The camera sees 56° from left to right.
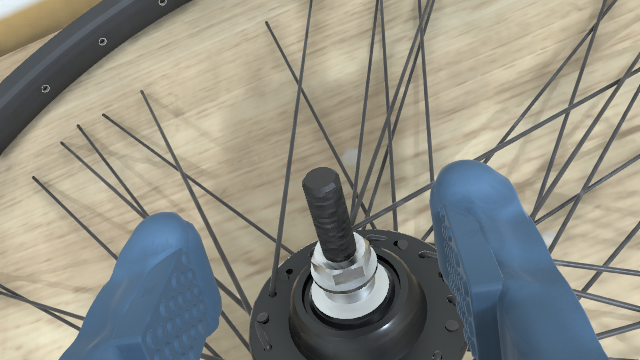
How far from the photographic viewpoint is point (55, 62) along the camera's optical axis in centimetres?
43.3

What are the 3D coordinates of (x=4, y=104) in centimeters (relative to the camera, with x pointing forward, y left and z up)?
(42.1, 22.0, 5.3)

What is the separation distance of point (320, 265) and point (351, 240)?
1.1 centimetres

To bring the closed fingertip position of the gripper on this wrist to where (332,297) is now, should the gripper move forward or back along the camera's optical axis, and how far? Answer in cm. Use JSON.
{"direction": "forward", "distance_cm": 3.6}

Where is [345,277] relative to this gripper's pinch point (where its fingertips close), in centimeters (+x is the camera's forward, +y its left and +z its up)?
(2.8, -0.7, -1.1)

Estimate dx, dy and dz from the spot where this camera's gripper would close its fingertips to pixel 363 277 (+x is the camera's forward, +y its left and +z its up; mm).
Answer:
(31, -12, -12)

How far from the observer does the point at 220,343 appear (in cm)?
31.5

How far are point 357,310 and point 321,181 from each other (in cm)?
4.3

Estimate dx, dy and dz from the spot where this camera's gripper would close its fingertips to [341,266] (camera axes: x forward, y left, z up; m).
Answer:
(0.027, -0.006, -0.008)

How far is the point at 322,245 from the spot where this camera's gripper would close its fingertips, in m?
0.026

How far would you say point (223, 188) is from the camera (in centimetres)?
36.7

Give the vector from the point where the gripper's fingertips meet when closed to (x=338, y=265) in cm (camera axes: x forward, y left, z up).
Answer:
(2.8, -0.5, -0.8)

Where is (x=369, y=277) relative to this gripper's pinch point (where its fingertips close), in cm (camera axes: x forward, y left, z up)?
(3.0, -1.3, -1.2)

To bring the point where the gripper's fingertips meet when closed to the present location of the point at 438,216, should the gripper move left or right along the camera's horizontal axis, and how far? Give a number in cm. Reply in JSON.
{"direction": "right", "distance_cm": 2.4}

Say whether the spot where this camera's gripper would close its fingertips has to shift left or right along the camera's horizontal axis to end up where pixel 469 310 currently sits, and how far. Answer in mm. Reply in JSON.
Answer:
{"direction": "right", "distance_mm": 24}

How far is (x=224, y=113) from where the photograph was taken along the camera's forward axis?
1.306ft

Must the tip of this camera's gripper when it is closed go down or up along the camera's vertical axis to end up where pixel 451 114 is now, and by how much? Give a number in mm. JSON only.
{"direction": "up", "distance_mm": 53}

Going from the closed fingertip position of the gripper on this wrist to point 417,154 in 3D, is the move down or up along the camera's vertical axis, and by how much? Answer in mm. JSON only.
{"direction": "up", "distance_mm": 30}

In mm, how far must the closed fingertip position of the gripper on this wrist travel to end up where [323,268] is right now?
30

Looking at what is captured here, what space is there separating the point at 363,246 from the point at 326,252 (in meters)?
0.011
